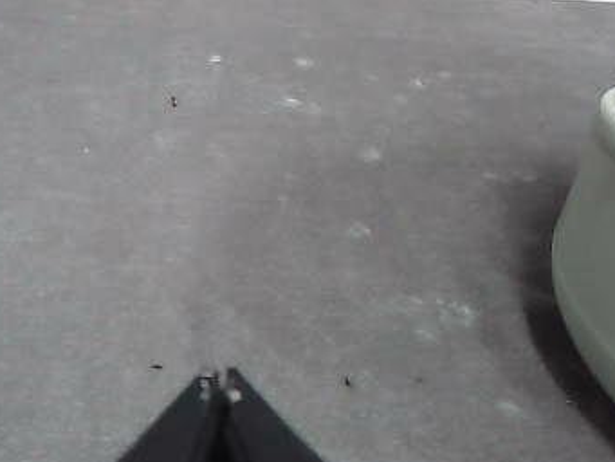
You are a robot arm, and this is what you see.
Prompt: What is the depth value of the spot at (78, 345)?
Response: About 30.5 centimeters.

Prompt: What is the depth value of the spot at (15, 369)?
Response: About 29.0 centimeters.

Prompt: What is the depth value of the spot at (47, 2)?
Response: About 63.6 centimeters.

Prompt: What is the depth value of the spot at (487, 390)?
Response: About 31.6 centimeters.

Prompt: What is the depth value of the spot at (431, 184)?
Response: About 45.1 centimeters.

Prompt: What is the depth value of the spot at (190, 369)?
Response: About 30.4 centimeters.

